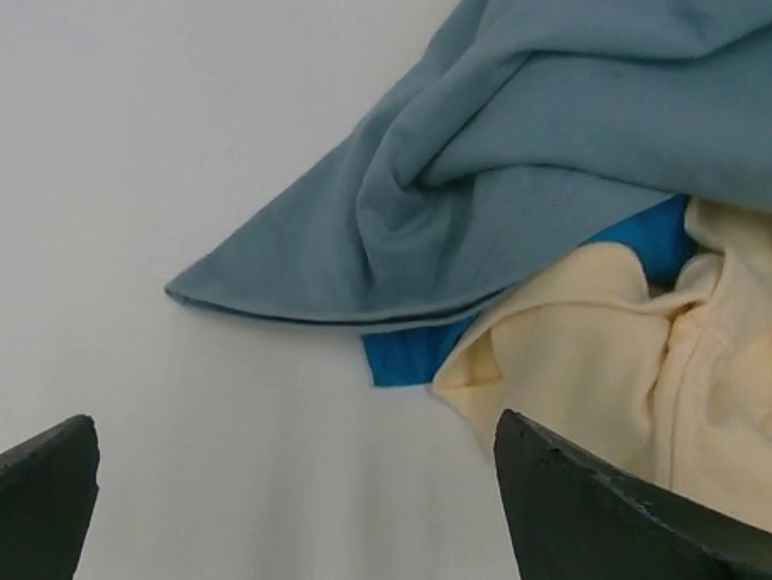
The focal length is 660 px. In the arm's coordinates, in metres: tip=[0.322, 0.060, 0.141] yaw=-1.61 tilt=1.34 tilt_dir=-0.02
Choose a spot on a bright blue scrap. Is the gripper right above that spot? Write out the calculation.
Bright blue scrap: at (419, 354)
Going straight down, the gripper lands at: (327, 534)
Offset right in the image ≈ 0.040 m
Offset up in the image ≈ 0.072 m
Image right, in the arm's axes = (cos(yaw), sin(yaw)) = (cos(-1.61), sin(-1.61)) = (-0.039, -0.999)
Image up, in the arm's axes = (-sin(yaw), cos(yaw)) = (0.999, -0.039)
Move = offset right × image right + offset up × image up = 0.040 × (-0.039, -0.999) + 0.072 × (0.999, -0.039) = (0.070, -0.043) m
New position = tip + move = (0.322, 0.060) + (0.070, -0.043) = (0.392, 0.017) m
Distance to move = √(0.070² + (-0.043)²) = 0.082 m
Lined up (within 0.02 m)? 0.082 ≥ 0.02, so no
